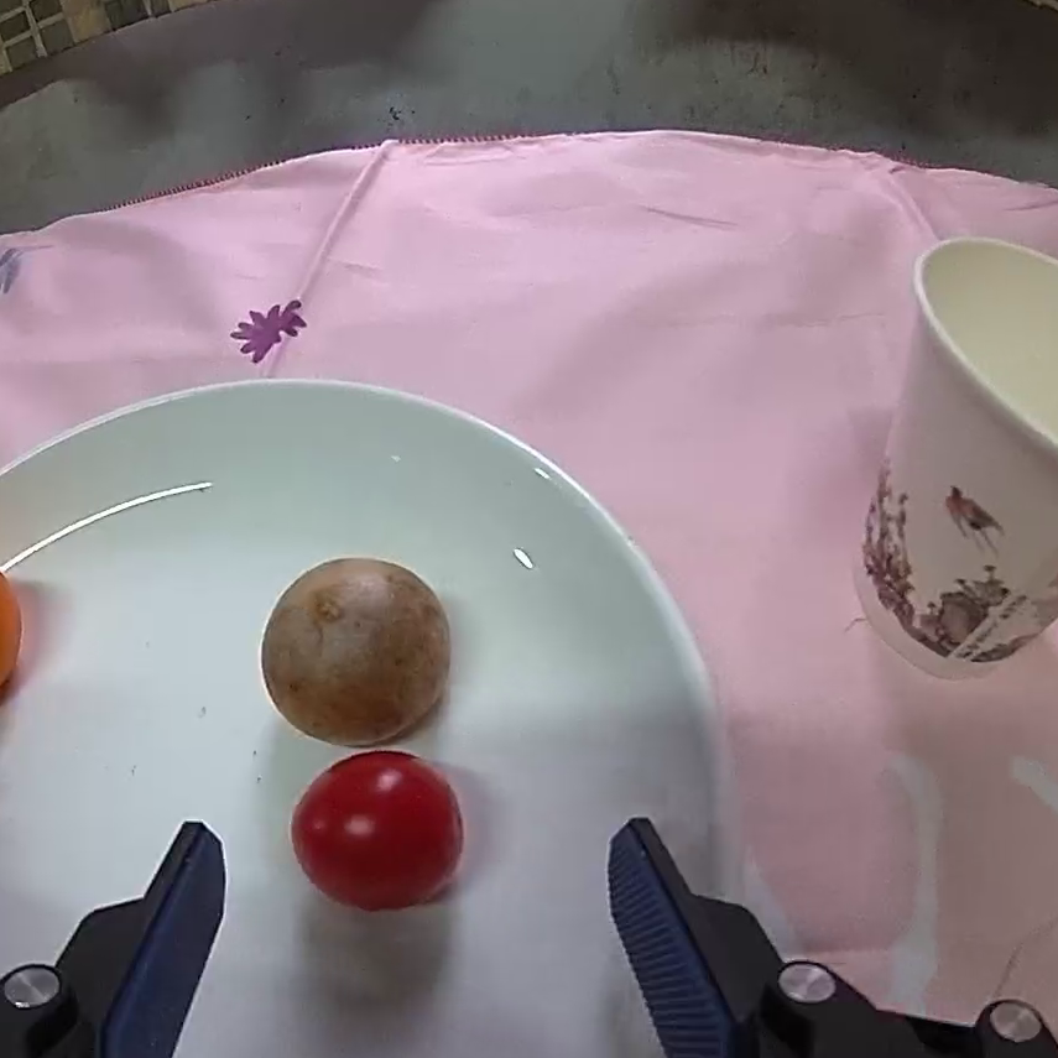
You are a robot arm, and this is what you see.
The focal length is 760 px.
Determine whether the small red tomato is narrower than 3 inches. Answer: yes
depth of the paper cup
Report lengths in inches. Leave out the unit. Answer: 4.4
